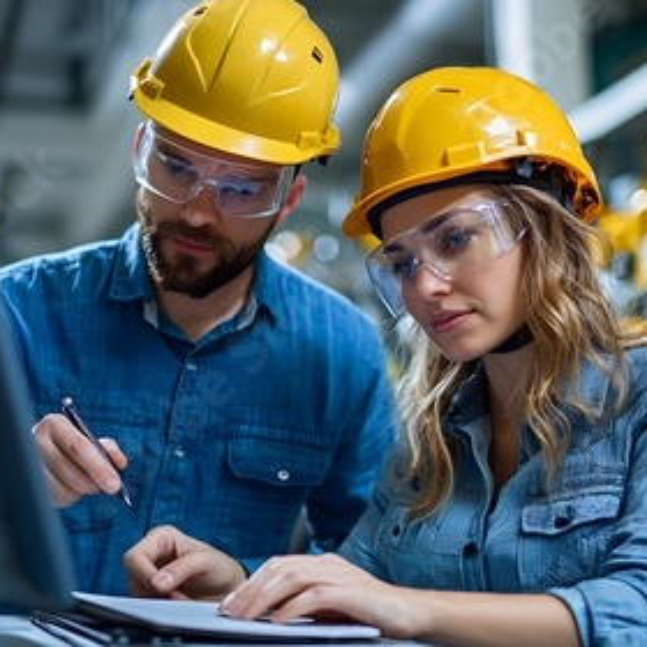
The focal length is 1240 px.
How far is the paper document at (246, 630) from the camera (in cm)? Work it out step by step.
Edge pixels: (77, 605), (378, 637)
True span ~ 27.8 cm
Span in pixels = sqrt((378 - 77)**2 + (637 - 605)**2) = 303 px
Depth = focal length * true span / span in pixels = 1240 * 27.8 / 303 = 113.8 cm
